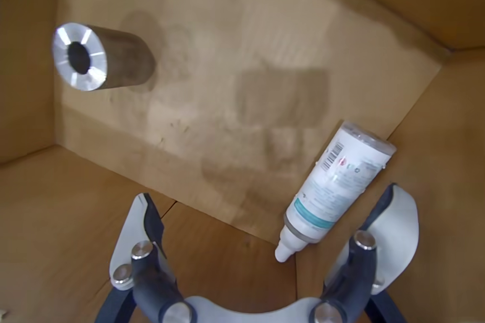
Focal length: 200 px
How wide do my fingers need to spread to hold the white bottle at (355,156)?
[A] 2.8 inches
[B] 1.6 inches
B
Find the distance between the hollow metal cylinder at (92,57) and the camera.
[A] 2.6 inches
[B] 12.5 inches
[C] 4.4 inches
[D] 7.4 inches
C
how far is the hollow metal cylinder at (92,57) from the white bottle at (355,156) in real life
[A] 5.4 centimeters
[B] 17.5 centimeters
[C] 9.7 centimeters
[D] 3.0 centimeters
B
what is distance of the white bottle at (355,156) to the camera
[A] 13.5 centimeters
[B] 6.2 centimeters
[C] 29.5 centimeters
A
